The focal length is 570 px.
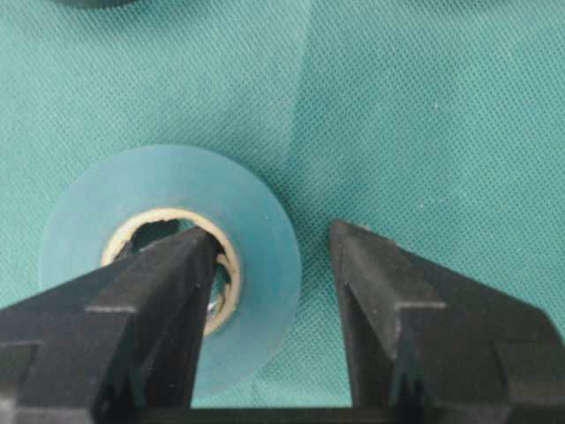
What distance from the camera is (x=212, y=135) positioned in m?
0.167

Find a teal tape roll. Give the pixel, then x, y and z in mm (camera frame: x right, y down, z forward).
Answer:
(256, 266), at (-6, 12, 153)

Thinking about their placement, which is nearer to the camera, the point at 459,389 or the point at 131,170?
the point at 459,389

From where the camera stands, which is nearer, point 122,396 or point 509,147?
point 122,396

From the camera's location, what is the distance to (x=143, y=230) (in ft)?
0.497

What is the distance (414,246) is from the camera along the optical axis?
0.170 metres

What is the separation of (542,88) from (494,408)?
115 mm

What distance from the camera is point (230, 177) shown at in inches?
5.86

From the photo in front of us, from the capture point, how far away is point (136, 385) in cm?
9.0

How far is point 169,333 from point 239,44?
84mm

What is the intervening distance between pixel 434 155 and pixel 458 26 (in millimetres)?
37

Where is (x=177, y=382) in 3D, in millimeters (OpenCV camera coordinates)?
(-22, 35, 124)

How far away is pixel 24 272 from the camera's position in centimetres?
17.4

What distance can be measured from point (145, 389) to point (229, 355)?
53mm

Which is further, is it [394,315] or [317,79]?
[317,79]

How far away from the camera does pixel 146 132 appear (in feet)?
0.549

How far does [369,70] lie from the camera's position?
0.536ft

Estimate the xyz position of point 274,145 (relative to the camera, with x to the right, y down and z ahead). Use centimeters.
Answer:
(-0.2, -2.2, 16.7)
